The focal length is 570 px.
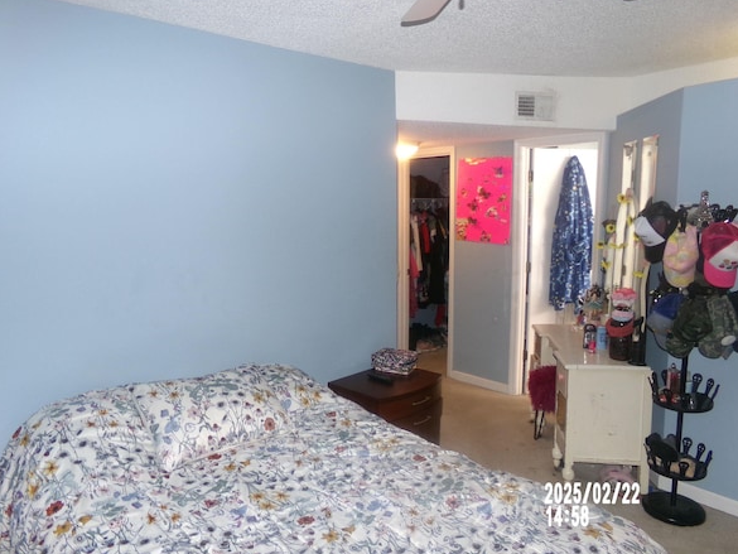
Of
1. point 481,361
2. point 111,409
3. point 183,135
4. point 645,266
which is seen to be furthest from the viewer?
point 481,361

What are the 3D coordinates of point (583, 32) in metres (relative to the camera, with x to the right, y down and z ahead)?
(1.05, -1.20, 2.76)

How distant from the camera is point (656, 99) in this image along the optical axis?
11.1 feet

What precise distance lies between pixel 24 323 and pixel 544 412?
3.09m

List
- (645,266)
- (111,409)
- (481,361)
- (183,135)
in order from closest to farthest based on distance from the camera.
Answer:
(111,409) < (183,135) < (645,266) < (481,361)

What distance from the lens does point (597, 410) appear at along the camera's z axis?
3.20 metres

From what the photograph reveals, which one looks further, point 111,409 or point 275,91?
point 275,91

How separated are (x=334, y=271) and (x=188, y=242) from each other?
0.92 m

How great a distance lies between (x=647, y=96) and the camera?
378 centimetres

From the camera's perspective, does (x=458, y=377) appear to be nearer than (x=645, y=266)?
No

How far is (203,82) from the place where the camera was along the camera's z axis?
269 cm

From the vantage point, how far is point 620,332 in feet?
10.5

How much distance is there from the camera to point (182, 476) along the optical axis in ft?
7.08

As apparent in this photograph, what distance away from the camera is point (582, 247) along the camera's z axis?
4.67 meters

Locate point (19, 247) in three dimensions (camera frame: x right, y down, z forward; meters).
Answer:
(-1.37, -0.11, 2.23)

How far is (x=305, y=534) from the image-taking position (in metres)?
1.79

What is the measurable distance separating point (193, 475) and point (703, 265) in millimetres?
2451

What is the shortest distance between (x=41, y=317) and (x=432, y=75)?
2.59m

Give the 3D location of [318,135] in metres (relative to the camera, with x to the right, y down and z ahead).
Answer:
(-0.28, -0.79, 3.18)

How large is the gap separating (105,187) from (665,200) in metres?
2.87

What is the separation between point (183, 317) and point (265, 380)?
50 centimetres

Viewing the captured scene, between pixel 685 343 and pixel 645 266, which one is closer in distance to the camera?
pixel 685 343

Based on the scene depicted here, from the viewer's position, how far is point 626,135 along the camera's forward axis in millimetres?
3776
